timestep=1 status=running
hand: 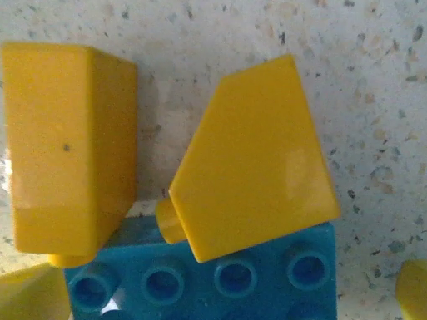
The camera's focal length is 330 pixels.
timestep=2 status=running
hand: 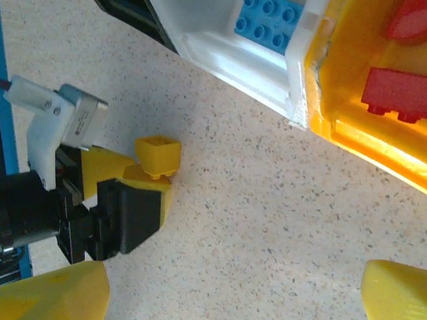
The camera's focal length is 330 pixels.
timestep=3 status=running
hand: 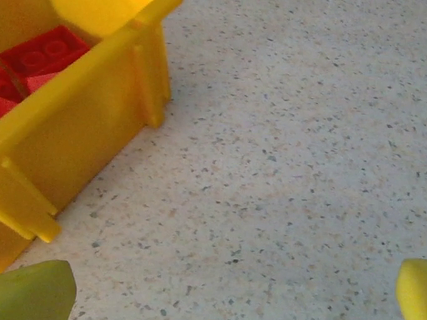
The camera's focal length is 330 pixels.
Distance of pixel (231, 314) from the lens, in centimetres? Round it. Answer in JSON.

{"answer_cm": 16}

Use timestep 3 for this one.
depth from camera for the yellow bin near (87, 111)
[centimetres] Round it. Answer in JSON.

{"answer_cm": 15}

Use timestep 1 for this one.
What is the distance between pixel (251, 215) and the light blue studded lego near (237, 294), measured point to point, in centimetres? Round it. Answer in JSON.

{"answer_cm": 2}

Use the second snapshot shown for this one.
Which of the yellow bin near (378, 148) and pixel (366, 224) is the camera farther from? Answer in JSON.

{"answer": "pixel (366, 224)"}

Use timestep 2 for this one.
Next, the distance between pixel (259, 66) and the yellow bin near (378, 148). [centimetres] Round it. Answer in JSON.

{"answer_cm": 9}

